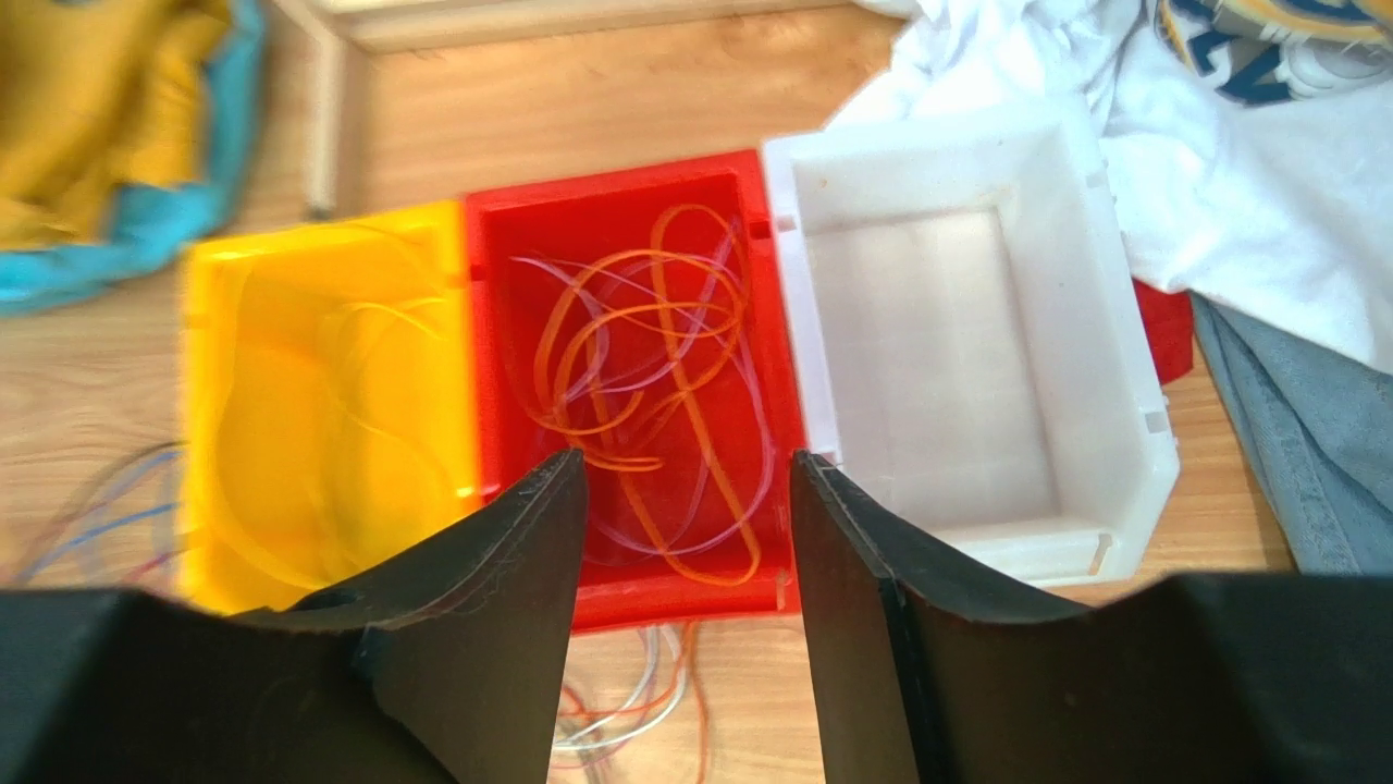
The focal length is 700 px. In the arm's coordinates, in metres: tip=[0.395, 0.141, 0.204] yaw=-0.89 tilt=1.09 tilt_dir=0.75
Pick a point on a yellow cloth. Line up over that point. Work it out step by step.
Yellow cloth: pixel (103, 58)
Going straight down, the gripper lands at: (741, 505)
Error right in the picture ~ -0.295 m
Error up in the picture ~ 0.212 m
Picture right, in the arm's axes = (cos(yaw), sin(yaw)) = (cos(-0.89), sin(-0.89)) = (0.629, -0.777)
Picture up, in the arm's axes = (-sin(yaw), cos(yaw)) = (0.777, 0.629)
Move = error right * picture right + error up * picture up = -0.295 * (0.629, -0.777) + 0.212 * (0.777, 0.629) = (-0.021, 0.363) m
Goal = tip + move = (0.395, 0.141) + (-0.021, 0.363) = (0.374, 0.504) m
Distance to move = sqrt((-0.021)**2 + 0.363**2) = 0.364 m
Lined up before moving (within 0.02 m)? 0.364 >= 0.02, so no
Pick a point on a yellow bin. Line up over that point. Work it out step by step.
Yellow bin: pixel (331, 417)
Going straight down, the gripper lands at: (741, 505)
Error right in the picture ~ -0.202 m
Error up in the picture ~ 0.046 m
Picture right, in the arm's axes = (cos(yaw), sin(yaw)) = (cos(-0.89), sin(-0.89)) = (0.629, -0.777)
Picture up, in the arm's axes = (-sin(yaw), cos(yaw)) = (0.777, 0.629)
Move = error right * picture right + error up * picture up = -0.202 * (0.629, -0.777) + 0.046 * (0.777, 0.629) = (-0.091, 0.186) m
Goal = tip + move = (0.395, 0.141) + (-0.091, 0.186) = (0.304, 0.327) m
Distance to move = sqrt((-0.091)**2 + 0.186**2) = 0.207 m
Lined up before moving (within 0.02 m)? 0.207 >= 0.02, so no
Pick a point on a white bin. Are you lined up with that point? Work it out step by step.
White bin: pixel (979, 390)
Going straight down, the gripper lands at: (741, 505)
Error right in the picture ~ 0.109 m
Error up in the picture ~ 0.051 m
Picture right, in the arm's axes = (cos(yaw), sin(yaw)) = (cos(-0.89), sin(-0.89)) = (0.629, -0.777)
Picture up, in the arm's axes = (-sin(yaw), cos(yaw)) = (0.777, 0.629)
Move = error right * picture right + error up * picture up = 0.109 * (0.629, -0.777) + 0.051 * (0.777, 0.629) = (0.108, -0.053) m
Goal = tip + move = (0.395, 0.141) + (0.108, -0.053) = (0.503, 0.088) m
Distance to move = sqrt(0.108**2 + (-0.053)**2) = 0.120 m
Lined up (within 0.02 m)? 0.120 >= 0.02, so no
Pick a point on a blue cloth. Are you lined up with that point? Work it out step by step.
Blue cloth: pixel (56, 276)
Going straight down, the gripper lands at: (741, 505)
Error right in the picture ~ -0.327 m
Error up in the picture ~ 0.112 m
Picture right, in the arm's axes = (cos(yaw), sin(yaw)) = (cos(-0.89), sin(-0.89)) = (0.629, -0.777)
Picture up, in the arm's axes = (-sin(yaw), cos(yaw)) = (0.777, 0.629)
Move = error right * picture right + error up * picture up = -0.327 * (0.629, -0.777) + 0.112 * (0.777, 0.629) = (-0.119, 0.325) m
Goal = tip + move = (0.395, 0.141) + (-0.119, 0.325) = (0.276, 0.466) m
Distance to move = sqrt((-0.119)**2 + 0.325**2) = 0.346 m
Lined up (within 0.02 m)? 0.346 >= 0.02, so no
